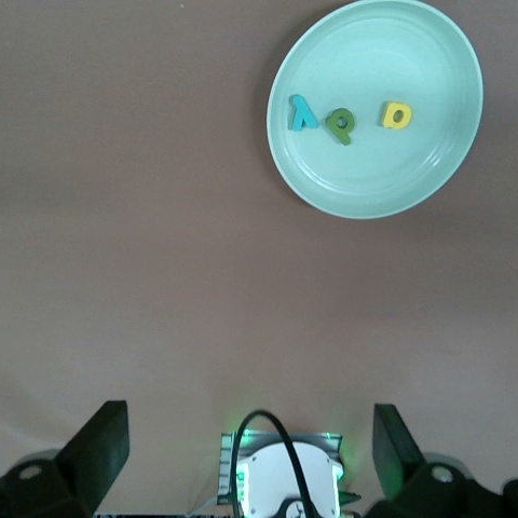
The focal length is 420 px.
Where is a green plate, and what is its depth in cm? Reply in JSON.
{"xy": [367, 182], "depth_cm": 43.6}
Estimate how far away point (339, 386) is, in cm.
61.7
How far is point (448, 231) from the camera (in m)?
0.480
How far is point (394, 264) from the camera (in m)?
0.502
